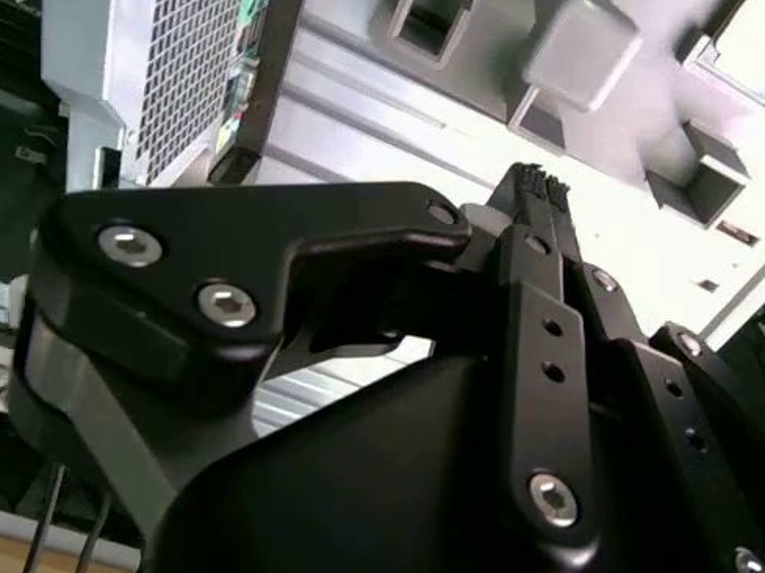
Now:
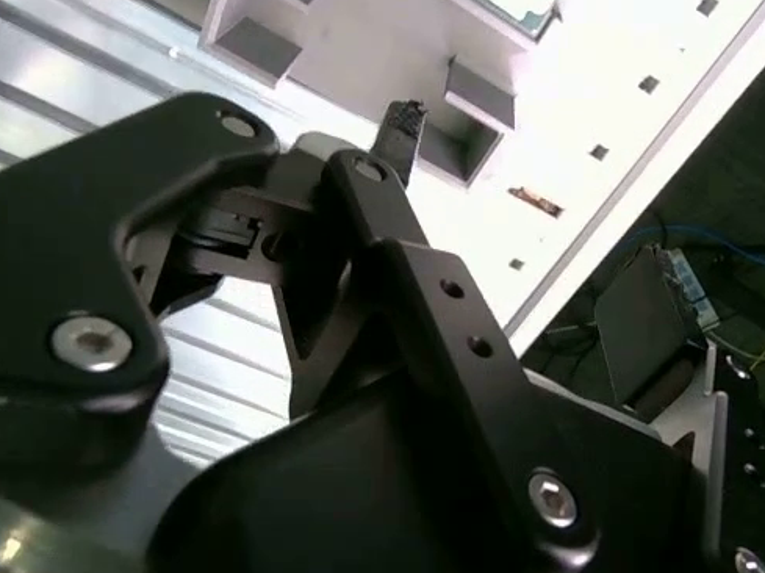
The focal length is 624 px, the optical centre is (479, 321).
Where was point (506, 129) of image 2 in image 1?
[746, 180]
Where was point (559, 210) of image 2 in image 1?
[754, 240]
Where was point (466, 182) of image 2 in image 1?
[706, 224]
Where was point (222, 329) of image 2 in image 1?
hidden
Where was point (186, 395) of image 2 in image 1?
hidden
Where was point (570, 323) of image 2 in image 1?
hidden
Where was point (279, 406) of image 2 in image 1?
hidden
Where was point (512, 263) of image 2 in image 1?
[704, 285]
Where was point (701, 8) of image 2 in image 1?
out of view
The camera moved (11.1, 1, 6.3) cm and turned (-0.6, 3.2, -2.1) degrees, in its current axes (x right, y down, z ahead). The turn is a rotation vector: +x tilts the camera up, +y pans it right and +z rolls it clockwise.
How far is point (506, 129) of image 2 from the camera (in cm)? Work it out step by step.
In image 1: (746, 180)
Lens distortion: small
Without the rotation = (746, 180) rotated by (0.6, -3.2, 2.1) degrees = (711, 185)
Disparity in x = 711 − 506 = 205 px
Pixels from centre = 711 − 479 = 232 px
Depth = (focal length × move right − pixels from centre × move ahead) ÷ disparity = (624 × 11.1 − 232 × 6.3) ÷ 205 = (6926.4 − 1461.6) ÷ 205 = 5464.8 ÷ 205 = 26.7 cm
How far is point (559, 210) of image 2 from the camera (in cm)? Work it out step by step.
In image 1: (754, 240)
Lens distortion: small
Without the rotation = (754, 240) rotated by (0.6, -3.2, 2.1) degrees = (716, 245)
Disparity in x = 716 − 559 = 157 px
Pixels from centre = 716 − 479 = 237 px
Depth = (focal length × move right − pixels from centre × move ahead) ÷ disparity = (624 × 11.1 − 237 × 6.3) ÷ 157 = (6926.4 − 1493.1) ÷ 157 = 5433.3 ÷ 157 = 34.6 cm
